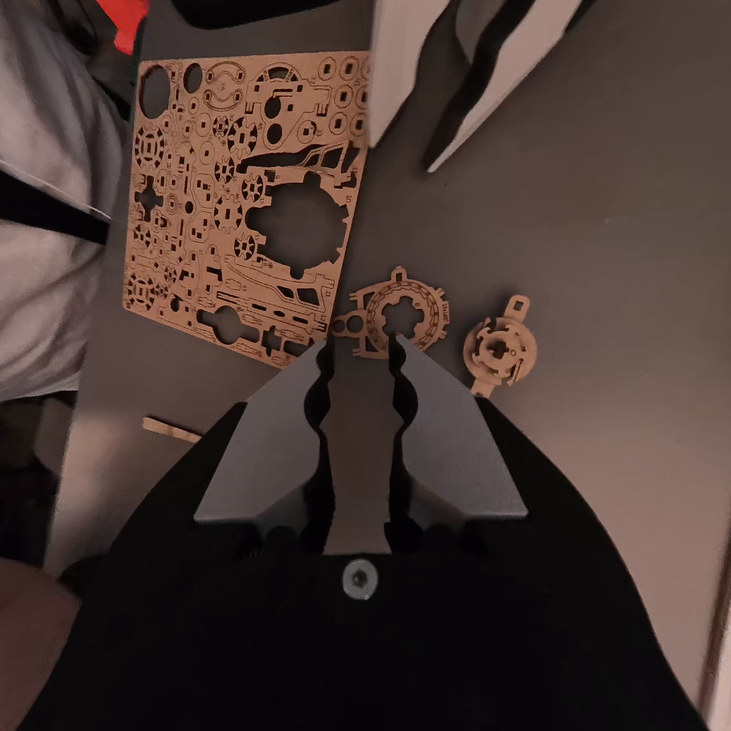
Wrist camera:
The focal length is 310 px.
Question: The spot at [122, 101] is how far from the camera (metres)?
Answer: Somewhere near 0.322 m.

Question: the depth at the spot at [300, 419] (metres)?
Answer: 0.087 m, roughly.

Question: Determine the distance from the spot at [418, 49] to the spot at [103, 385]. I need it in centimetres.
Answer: It's about 29.5 cm.

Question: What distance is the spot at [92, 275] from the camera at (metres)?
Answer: About 0.260 m.

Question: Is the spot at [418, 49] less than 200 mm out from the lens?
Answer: yes

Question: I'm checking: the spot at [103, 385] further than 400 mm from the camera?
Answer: no

